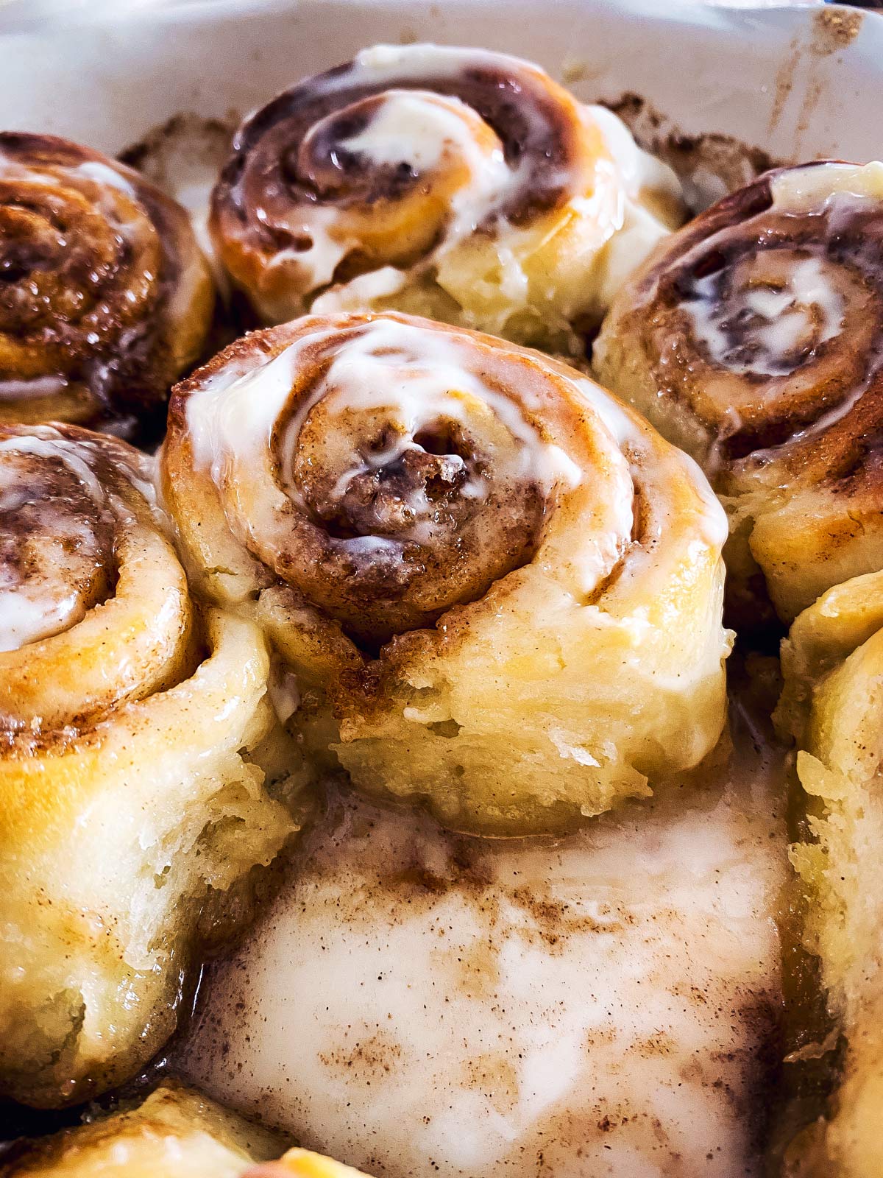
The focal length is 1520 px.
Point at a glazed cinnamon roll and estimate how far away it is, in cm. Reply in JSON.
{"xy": [458, 563], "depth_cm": 20.6}
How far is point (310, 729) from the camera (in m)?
0.220
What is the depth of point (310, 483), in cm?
21.1
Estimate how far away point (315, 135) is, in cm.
26.1
